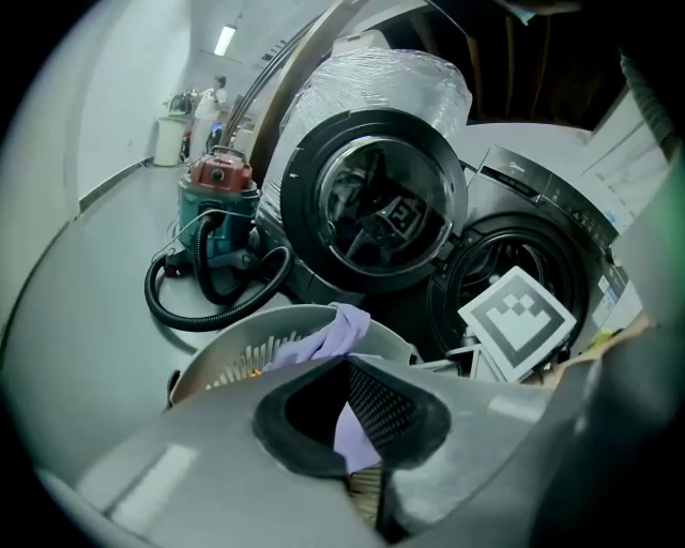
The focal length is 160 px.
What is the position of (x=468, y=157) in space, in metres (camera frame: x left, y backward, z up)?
(-0.414, -0.384, 0.395)

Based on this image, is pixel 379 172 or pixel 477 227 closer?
pixel 379 172

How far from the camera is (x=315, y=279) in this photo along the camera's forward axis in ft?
1.792

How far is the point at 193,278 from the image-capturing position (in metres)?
0.467

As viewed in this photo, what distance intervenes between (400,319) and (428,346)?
0.140 meters

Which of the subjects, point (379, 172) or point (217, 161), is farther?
point (217, 161)

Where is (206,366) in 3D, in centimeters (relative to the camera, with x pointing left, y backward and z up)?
(15.1, -13.2, -9.9)

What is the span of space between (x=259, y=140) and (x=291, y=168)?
80.8cm

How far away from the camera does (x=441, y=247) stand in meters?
0.301

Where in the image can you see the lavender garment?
(332, 332)

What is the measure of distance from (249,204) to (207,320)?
0.430 m

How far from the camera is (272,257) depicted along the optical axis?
2.034 feet

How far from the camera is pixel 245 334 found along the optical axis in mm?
190

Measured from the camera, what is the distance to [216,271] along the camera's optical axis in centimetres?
54.4

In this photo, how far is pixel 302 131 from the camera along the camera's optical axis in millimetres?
470

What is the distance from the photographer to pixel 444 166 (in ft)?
0.960

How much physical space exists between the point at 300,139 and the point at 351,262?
1.739ft

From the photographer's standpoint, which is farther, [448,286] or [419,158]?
[448,286]
